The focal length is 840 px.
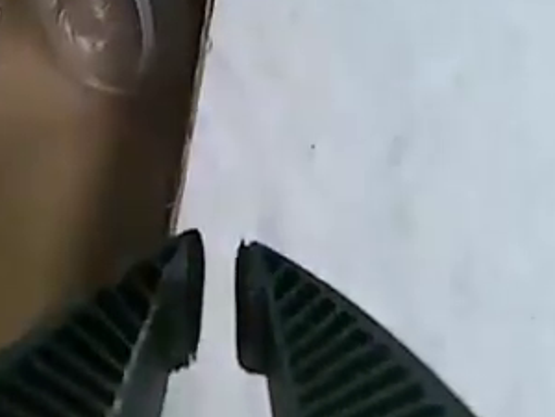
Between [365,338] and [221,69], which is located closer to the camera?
[365,338]

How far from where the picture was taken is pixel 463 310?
0.774 feet

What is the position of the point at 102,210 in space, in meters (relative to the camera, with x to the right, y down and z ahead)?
(-0.049, 0.001, 0.232)

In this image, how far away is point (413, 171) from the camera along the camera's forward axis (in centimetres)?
24.5

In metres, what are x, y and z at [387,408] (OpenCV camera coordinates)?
(0.012, 0.023, 0.098)

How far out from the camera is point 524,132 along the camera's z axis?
251mm

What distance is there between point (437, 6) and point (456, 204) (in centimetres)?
6.3

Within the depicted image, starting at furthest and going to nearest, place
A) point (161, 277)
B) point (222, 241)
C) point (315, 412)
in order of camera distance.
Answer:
point (222, 241)
point (161, 277)
point (315, 412)

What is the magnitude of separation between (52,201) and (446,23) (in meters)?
0.13

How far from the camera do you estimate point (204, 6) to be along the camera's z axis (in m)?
0.22

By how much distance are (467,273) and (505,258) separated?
1.2 cm

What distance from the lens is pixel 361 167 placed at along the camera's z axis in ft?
0.80

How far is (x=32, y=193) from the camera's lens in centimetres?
23.1

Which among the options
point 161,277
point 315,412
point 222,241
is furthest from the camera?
point 222,241

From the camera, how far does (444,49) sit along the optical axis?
256 millimetres

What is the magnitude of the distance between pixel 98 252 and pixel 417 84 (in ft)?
0.35

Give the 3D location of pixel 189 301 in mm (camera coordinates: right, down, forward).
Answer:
(-14, 14, 130)

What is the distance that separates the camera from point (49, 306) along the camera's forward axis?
0.22 m

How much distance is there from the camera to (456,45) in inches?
10.11

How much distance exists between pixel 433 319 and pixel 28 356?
0.15 metres

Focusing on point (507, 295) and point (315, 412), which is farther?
point (507, 295)

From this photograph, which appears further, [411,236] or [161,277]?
[411,236]

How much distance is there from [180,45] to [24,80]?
4.9 centimetres
